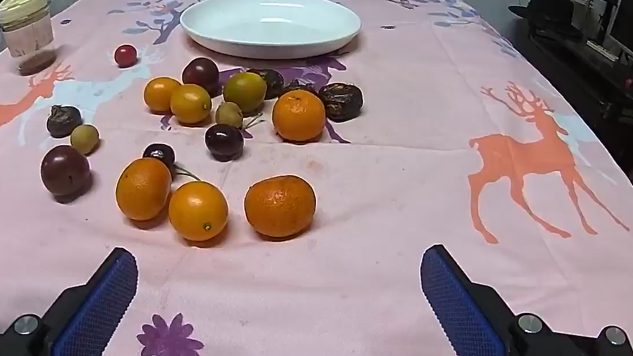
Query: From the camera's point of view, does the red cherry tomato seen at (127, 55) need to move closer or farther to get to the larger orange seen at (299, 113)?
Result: closer
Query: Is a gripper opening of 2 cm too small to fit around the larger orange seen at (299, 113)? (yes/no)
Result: yes
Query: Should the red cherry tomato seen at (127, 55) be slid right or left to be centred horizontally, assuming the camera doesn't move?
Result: right
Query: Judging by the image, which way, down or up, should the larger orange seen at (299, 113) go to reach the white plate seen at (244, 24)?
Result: up
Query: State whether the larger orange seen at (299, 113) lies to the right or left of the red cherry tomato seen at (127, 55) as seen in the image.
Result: right
